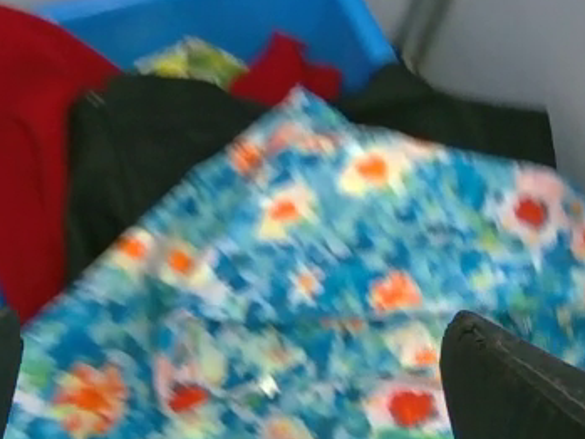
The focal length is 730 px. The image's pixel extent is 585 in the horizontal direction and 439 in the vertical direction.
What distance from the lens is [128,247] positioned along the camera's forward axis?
0.369 meters

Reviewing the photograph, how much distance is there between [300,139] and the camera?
0.410 m

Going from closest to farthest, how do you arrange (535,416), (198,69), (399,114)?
(535,416) < (399,114) < (198,69)

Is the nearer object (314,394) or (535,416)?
(535,416)

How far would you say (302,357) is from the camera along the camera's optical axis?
1.294 feet

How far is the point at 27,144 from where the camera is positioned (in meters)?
0.432

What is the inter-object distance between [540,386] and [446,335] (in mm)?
47

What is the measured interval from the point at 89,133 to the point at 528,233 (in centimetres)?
24.5

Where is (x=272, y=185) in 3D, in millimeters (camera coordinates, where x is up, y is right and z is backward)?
(19, -12, -396)

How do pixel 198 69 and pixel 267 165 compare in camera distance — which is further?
pixel 198 69

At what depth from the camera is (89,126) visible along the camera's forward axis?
0.395 meters

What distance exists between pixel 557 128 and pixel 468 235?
0.548 feet

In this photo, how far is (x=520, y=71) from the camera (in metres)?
0.549

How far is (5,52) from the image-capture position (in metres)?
0.424

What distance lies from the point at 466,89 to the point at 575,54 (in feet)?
0.448

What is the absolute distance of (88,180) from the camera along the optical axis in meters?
0.390

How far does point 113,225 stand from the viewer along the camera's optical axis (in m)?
0.390

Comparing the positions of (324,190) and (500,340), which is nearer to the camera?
(500,340)

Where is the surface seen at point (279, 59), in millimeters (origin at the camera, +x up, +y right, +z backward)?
(122, -11, -558)

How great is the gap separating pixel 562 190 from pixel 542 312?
7.1 cm

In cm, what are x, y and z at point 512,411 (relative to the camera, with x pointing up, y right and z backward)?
(-3.0, 3.4, -11.4)

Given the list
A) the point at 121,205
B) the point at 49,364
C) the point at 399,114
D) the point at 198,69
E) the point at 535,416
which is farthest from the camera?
the point at 198,69

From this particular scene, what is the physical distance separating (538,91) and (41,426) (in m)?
0.402
